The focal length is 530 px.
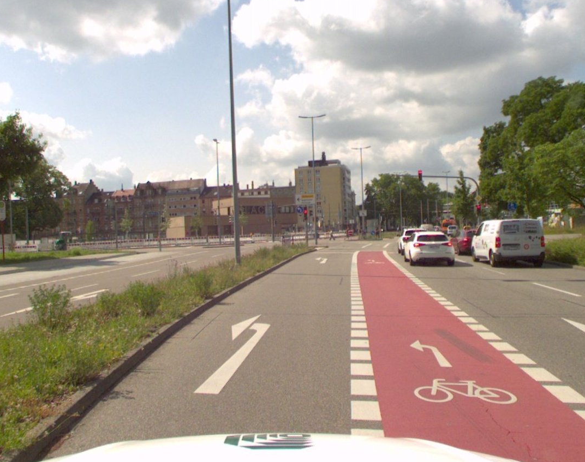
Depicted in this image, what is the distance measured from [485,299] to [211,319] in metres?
6.17

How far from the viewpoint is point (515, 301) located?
11436mm

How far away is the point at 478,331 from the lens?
8.17 metres

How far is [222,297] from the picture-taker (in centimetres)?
1238

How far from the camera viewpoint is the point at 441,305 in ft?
35.6

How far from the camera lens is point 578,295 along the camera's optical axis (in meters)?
12.3

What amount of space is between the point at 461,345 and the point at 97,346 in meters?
4.66

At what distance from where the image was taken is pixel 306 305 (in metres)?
11.0

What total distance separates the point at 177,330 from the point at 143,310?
1.24 metres

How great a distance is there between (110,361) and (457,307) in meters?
7.15

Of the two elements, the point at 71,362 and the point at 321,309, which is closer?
the point at 71,362

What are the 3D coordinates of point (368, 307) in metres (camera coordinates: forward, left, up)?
(10.76, -1.50, -1.52)

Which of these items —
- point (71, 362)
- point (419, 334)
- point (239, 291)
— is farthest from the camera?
point (239, 291)

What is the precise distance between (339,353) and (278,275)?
1185 centimetres

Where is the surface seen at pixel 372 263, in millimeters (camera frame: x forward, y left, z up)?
(23700, -3494, -1452)

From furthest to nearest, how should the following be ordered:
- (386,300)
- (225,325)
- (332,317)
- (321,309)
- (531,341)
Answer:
(386,300) → (321,309) → (332,317) → (225,325) → (531,341)

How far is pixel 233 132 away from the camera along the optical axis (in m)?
20.1

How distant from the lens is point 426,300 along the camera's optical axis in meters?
11.8

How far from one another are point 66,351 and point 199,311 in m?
4.23

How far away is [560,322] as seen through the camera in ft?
29.2

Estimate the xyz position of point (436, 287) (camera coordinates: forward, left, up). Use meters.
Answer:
(14.22, -3.73, -1.48)

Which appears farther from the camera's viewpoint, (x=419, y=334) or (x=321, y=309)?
(x=321, y=309)

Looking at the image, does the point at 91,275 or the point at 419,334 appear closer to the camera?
the point at 419,334
